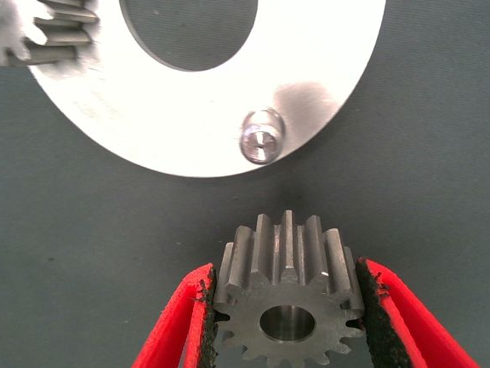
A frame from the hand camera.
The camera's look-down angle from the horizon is 67°.
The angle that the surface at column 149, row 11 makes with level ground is 0°.
